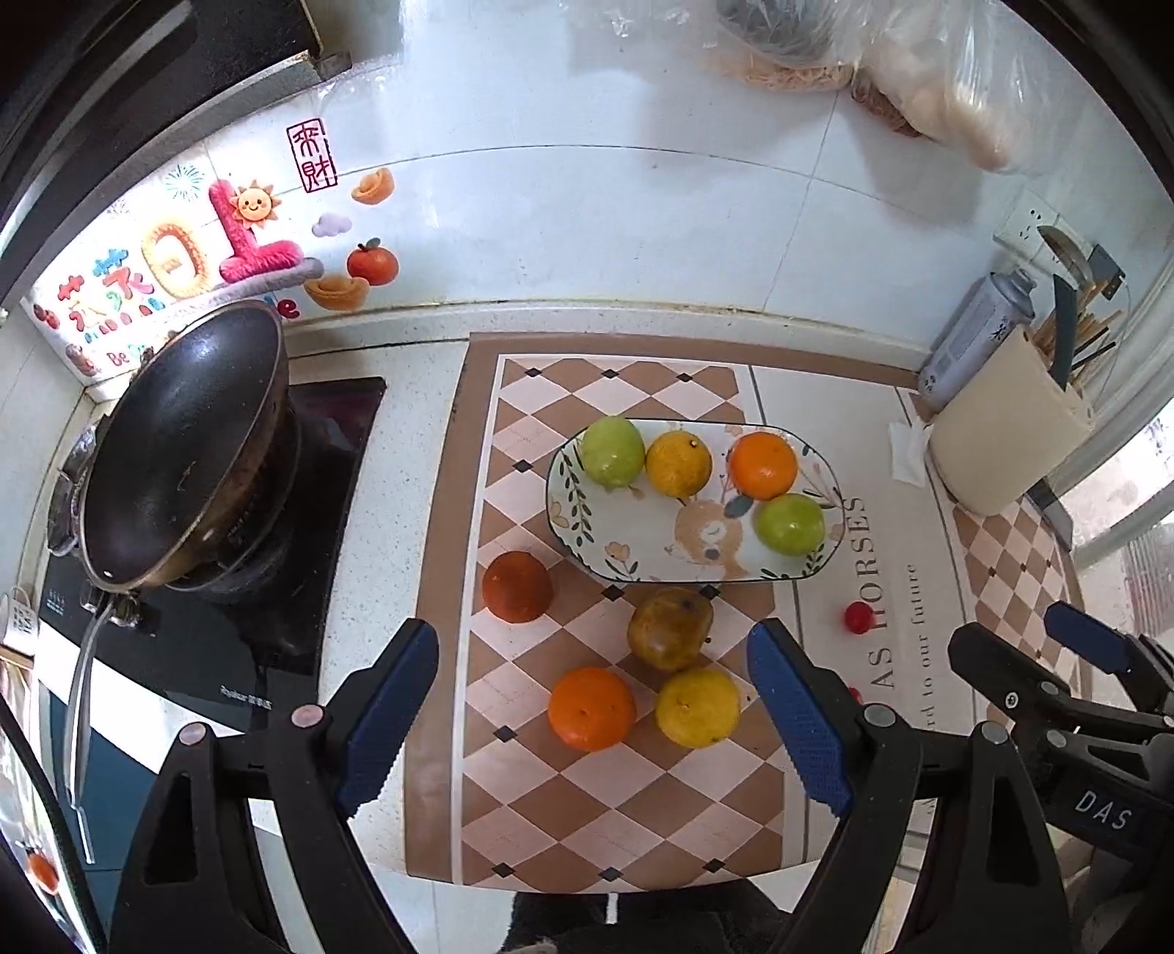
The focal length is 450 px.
Scrolling through this picture from its upper end, which of the yellow fruit located at (698, 707) or the green fruit located at (609, 448) do you come across first? the green fruit
If the photo were a map with north at the top, would the green fruit located at (609, 448) be south of the orange located at (593, 707)? no
